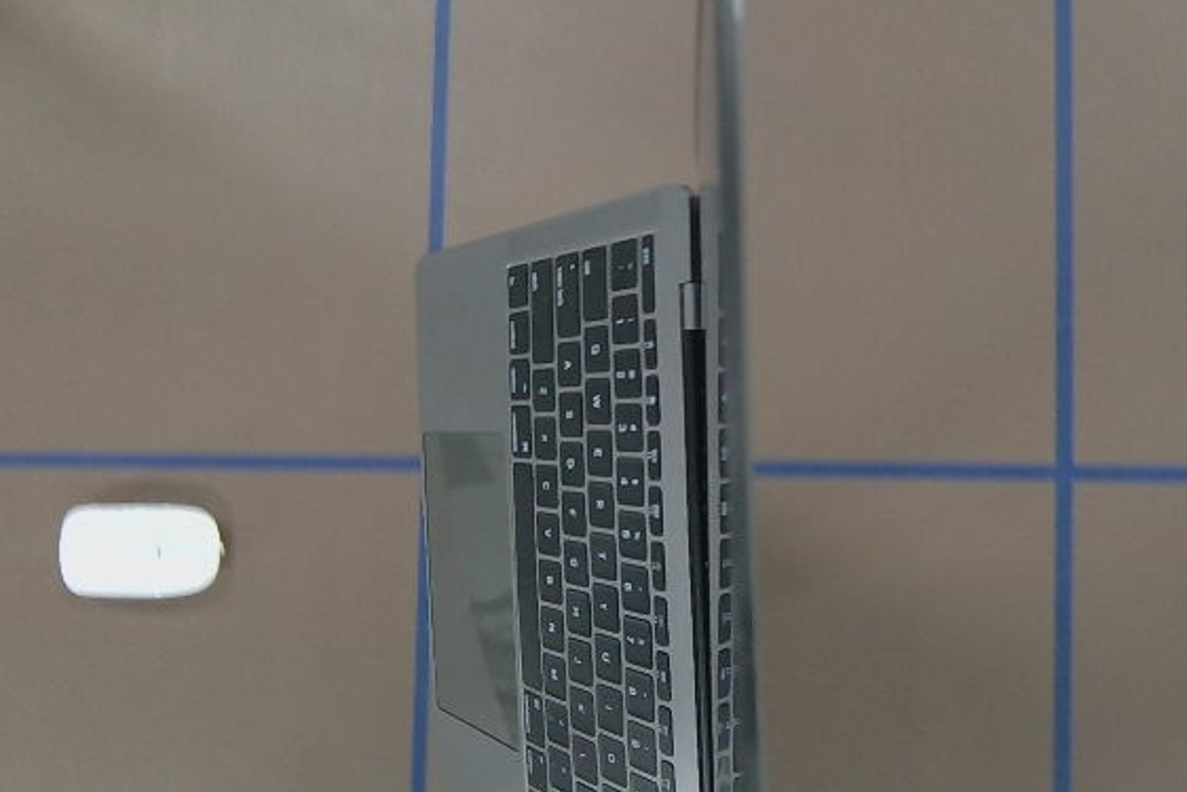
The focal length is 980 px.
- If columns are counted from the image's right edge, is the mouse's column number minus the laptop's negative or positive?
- positive
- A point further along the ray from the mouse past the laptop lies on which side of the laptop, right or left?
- right
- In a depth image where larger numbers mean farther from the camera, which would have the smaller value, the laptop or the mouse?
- the laptop
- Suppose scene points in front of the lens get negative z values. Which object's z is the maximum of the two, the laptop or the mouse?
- the laptop
